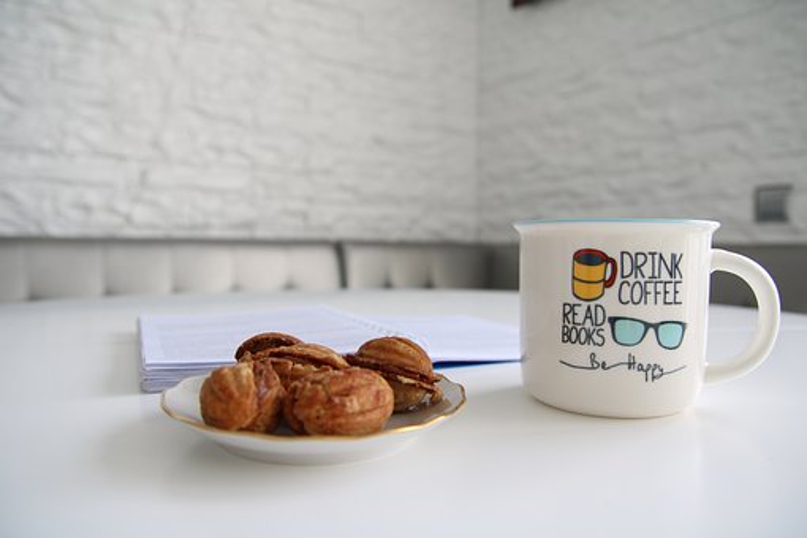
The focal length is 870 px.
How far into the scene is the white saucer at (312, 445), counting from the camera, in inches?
14.1 inches
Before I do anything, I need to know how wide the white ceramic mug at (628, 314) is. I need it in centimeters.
10.2 centimeters
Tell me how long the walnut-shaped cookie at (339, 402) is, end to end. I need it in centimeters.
4.7 centimeters
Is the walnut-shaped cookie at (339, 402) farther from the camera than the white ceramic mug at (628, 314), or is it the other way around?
the white ceramic mug
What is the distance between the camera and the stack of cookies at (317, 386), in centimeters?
37.2 centimeters
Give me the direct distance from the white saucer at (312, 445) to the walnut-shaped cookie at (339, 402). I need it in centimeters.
2.1 centimeters
